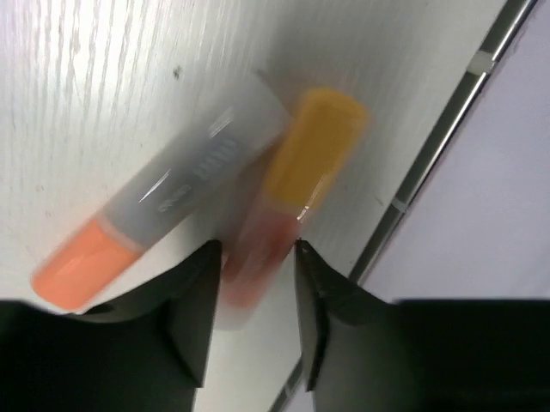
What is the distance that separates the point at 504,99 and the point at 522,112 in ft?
0.040

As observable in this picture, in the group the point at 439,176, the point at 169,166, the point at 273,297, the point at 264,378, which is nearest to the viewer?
the point at 169,166

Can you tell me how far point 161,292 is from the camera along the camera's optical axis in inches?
3.37

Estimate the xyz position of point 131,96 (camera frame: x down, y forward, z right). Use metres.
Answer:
(-0.038, 0.113, -0.046)

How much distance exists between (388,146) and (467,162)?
38 mm

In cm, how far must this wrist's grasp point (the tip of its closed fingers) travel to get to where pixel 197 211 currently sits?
3.1

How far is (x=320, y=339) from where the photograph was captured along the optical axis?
0.066m

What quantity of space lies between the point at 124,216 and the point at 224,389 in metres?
0.141

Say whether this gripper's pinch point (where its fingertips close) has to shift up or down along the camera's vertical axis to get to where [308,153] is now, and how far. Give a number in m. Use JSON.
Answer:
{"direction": "up", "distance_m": 0.036}

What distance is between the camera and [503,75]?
127mm

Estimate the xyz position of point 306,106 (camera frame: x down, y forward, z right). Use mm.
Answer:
(-34, 111, 13)

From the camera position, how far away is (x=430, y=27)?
0.381ft

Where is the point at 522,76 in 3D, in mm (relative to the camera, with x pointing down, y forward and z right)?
(-51, 128, 97)

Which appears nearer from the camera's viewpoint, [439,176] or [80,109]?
[80,109]

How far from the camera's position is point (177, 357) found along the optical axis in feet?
0.267

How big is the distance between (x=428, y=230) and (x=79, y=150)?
0.154 meters

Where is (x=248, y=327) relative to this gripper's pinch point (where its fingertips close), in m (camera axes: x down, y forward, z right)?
(0.047, 0.031, -0.005)

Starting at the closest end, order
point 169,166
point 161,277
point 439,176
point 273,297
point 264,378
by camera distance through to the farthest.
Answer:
1. point 161,277
2. point 169,166
3. point 439,176
4. point 273,297
5. point 264,378

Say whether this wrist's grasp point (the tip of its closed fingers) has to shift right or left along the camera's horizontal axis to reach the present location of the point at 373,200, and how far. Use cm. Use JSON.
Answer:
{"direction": "right", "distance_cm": 5.2}

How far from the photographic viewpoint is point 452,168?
145 millimetres

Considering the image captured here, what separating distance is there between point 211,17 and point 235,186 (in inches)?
2.35

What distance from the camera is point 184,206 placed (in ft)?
0.399

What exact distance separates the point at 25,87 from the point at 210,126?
0.059 m

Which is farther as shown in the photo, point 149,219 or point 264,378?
point 264,378

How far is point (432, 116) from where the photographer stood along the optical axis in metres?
0.134

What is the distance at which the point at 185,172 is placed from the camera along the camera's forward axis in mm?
116
